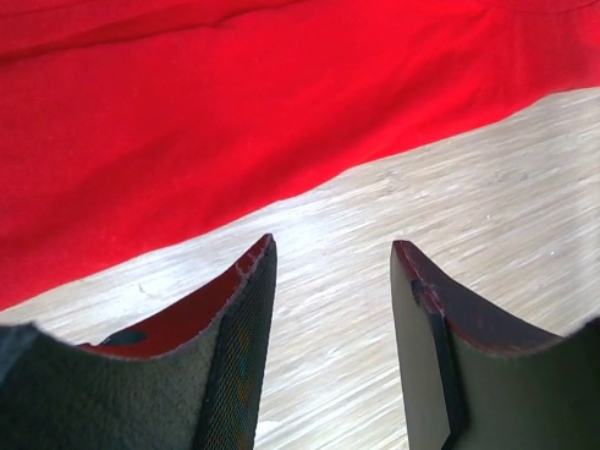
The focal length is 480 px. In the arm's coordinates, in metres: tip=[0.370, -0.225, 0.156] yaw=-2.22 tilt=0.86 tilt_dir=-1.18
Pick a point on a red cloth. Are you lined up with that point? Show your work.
Red cloth: at (181, 55)
Where the gripper would land, going straight down: (214, 182)
Offset right in the picture ≈ -0.014 m
Offset up in the picture ≈ 0.066 m
Picture right, in the arm's axes = (cos(yaw), sin(yaw)) = (cos(-2.22), sin(-2.22)) = (-0.605, -0.797)
Picture up, in the arm's axes = (-sin(yaw), cos(yaw)) = (0.797, -0.605)
Move = offset right × picture right + offset up × picture up = -0.014 × (-0.605, -0.797) + 0.066 × (0.797, -0.605) = (0.061, -0.029) m
Target = tip + move = (0.370, -0.225) + (0.061, -0.029) = (0.431, -0.254) m
Distance to move = √(0.061² + (-0.029)²) = 0.068 m
Lined up (within 0.02 m)? 0.068 ≥ 0.02, so no
